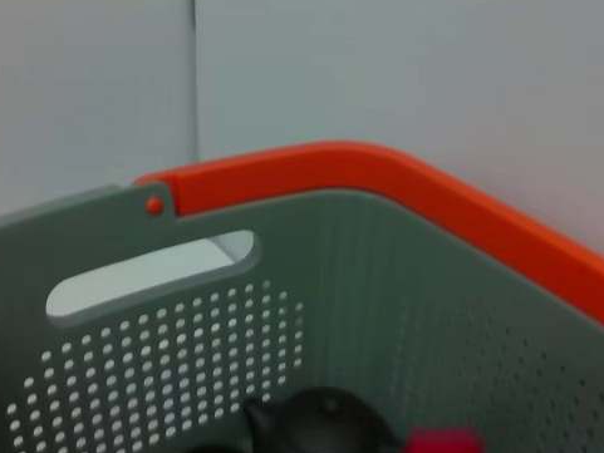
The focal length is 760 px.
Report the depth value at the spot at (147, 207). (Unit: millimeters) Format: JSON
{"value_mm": 364}
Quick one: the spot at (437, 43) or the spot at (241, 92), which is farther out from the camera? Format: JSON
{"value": "spot at (241, 92)"}
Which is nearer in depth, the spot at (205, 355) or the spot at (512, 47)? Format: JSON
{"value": "spot at (512, 47)"}
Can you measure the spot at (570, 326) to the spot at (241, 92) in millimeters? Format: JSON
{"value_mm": 323}
